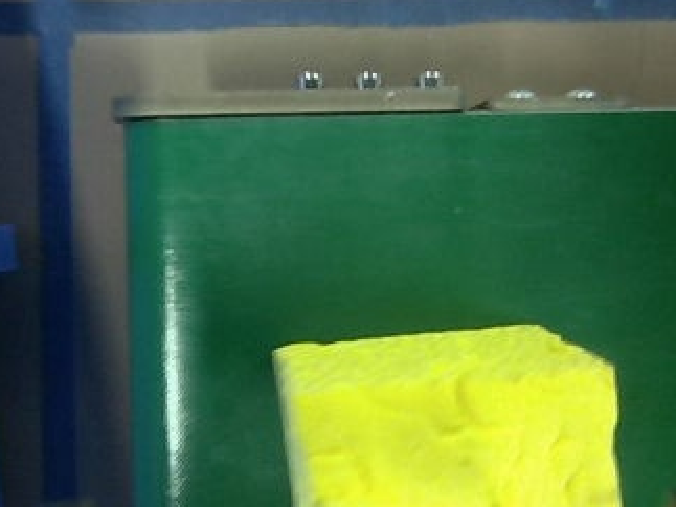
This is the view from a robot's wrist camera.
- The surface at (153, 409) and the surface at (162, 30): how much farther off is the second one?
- Around 5.9 cm
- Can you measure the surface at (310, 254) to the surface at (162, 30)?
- Around 10.2 cm
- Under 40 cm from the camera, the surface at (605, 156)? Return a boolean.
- True
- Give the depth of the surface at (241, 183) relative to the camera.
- Around 22.3 cm
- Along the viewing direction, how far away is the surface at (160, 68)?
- Around 28.7 cm
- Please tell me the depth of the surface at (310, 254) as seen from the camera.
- Around 22.5 cm
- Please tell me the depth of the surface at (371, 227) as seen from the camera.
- Around 22.5 cm
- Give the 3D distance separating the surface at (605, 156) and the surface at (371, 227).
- Around 5.7 cm
